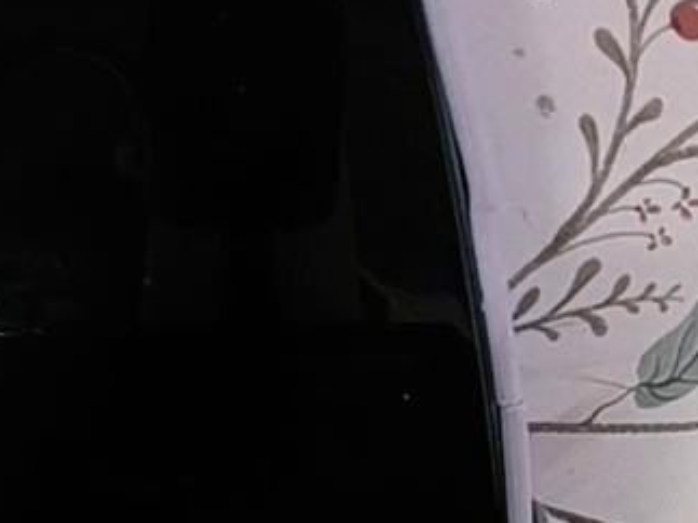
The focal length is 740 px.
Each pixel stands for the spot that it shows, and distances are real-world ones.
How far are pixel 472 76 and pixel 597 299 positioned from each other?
0.031 meters

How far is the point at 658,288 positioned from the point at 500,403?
2.5 centimetres

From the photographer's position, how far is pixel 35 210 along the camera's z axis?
0.239 ft

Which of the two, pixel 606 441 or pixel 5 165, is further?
pixel 606 441

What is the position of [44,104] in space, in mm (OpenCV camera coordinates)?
(-31, -16, 70)

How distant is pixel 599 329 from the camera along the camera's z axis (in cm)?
8.8

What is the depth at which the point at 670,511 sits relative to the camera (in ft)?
0.322

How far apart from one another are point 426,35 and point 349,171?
0.055 ft

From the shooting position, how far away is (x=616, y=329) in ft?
0.291

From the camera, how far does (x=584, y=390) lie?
0.090 metres

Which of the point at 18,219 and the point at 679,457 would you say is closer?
the point at 18,219

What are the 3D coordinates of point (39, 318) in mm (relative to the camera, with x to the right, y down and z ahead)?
(-33, 6, 75)

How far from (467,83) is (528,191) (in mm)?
14

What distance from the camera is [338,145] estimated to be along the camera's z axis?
0.076 m

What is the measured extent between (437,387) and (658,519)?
0.149 feet

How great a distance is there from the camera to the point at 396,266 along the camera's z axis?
8.0 cm

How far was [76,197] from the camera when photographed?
7.3cm

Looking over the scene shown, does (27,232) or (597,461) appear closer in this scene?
(27,232)

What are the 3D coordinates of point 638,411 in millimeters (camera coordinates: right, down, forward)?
(39, 20, 92)

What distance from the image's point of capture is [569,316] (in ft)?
0.286

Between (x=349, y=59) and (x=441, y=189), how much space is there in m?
0.017
